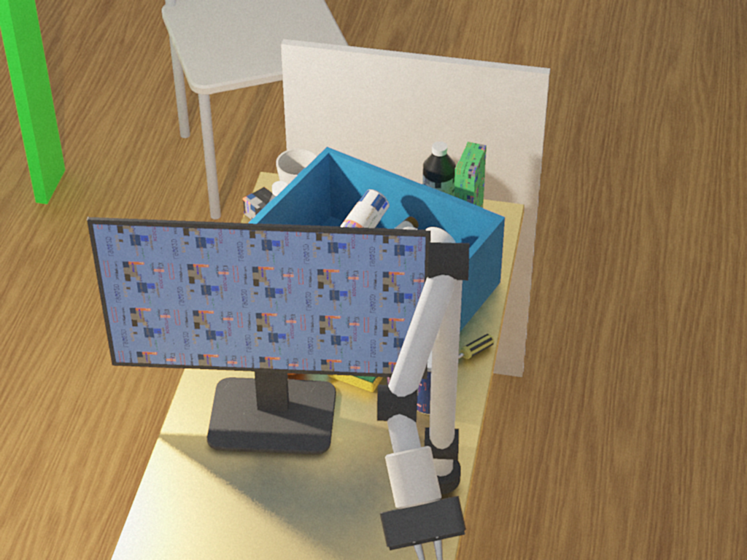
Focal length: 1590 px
(1) If you measured straight from the screwdriver seen at (x=476, y=346) to pixel (x=173, y=416) with a ruler, what would you get?
Solution: The distance is about 0.57 m.
(2) Tell me the distance from the camera to the screwdriver seen at (x=476, y=346).
Solution: About 2.94 m from the camera.
(3) Looking at this photo, what's the depth of the monitor seen at (x=260, y=314)?
Solution: Looks like 2.67 m.
(4) Depth-wise, pixel (x=525, y=249) or pixel (x=305, y=463): which comes first?
Solution: Should be pixel (x=305, y=463).
(5) Camera distance of pixel (x=467, y=176)?
Solution: Around 3.07 m.
(6) Please give distance of pixel (x=459, y=235) from the monitor seen at (x=260, y=314).
Solution: They're about 0.55 m apart.
(7) need distance pixel (x=471, y=254) to pixel (x=467, y=176)
Solution: I'd say 0.22 m.
